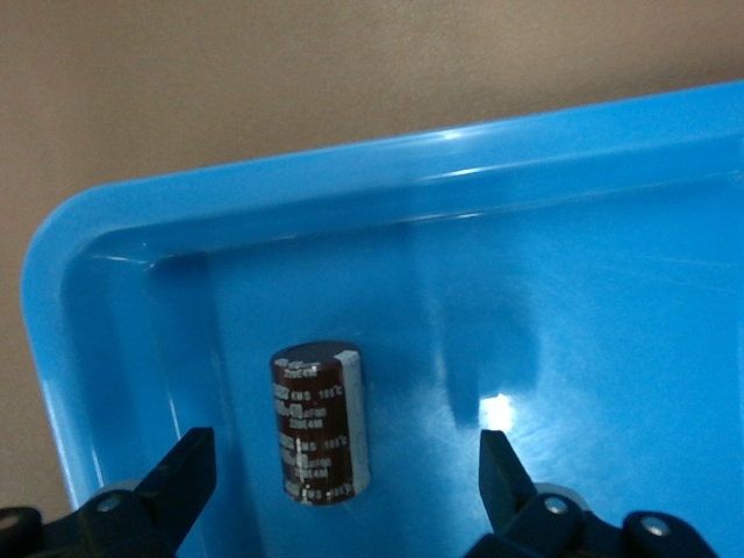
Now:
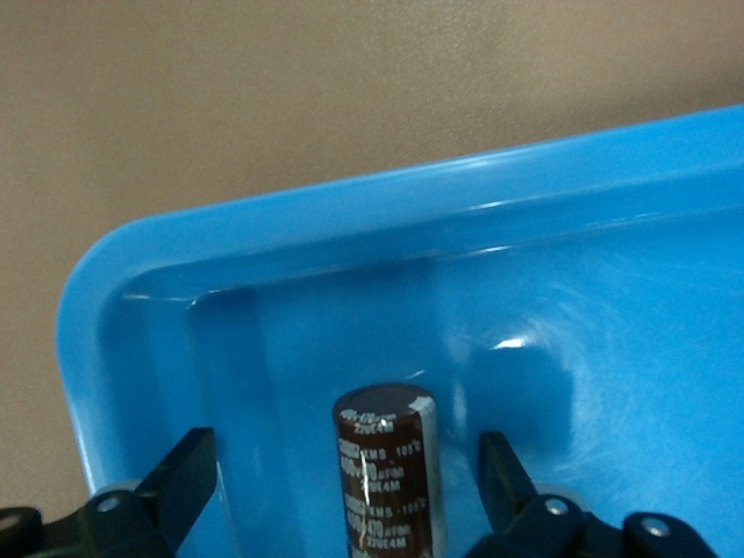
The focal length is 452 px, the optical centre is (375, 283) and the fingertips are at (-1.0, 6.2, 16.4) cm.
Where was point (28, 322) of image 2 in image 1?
out of view
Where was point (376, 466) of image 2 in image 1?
[302, 406]
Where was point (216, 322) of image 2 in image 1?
[170, 283]
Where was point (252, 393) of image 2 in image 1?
[204, 349]
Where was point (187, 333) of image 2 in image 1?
[145, 293]
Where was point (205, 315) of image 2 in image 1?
[161, 276]
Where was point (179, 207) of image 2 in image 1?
[141, 178]
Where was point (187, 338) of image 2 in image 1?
[144, 299]
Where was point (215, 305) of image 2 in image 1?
[171, 267]
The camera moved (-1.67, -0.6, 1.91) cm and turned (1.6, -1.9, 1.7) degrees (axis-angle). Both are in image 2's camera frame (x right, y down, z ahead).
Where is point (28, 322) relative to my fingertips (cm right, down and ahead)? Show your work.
In image 1: out of view, so can't triangulate
Estimated depth ≈ 16.1 cm
Right of the camera = (x - centre x) · depth / focal length = (28 - 375) · 16.1 / 452 = -12.4 cm
Down from the camera = (y - centre y) · depth / focal length = (322 - 283) · 16.1 / 452 = 1.4 cm
Offset = (right, down, depth) - fingertips = (-12.4, 1.4, 16.1) - (-1.0, 6.2, 16.4) = (-11.4, -4.8, -0.3) cm
Between the fingers? no
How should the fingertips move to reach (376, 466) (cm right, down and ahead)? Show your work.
In image 1: (302, 406)
Lens distortion: small
Corrected for the turn = (302, 406) rotated by (-1.6, 1.9, -1.7) degrees = (321, 421)
Parallax in x = 321 - 376 = -55 px
Pixels from centre = 321 - 375 = -54 px
Depth = (focal length · move right - pixels from centre · move ahead) / parallax = (452 · (-1.67) - (-54) · 1.91) / (-55) = (-754.84 - (-103.14)) / (-55) = -651.7 / (-55) = 11.8 cm
Right of the camera = (x - centre x) · depth / focal length = (376 - 375) · 11.8 / 452 = 0.0 cm
Down from the camera = (y - centre y) · depth / focal length = (466 - 283) · 11.8 / 452 = 4.8 cm
Offset = (right, down, depth) - fingertips = (0.0, 4.8, 11.8) - (-1.0, 6.2, 16.4) = (1.0, -1.4, -4.6) cm
Between the fingers? maybe
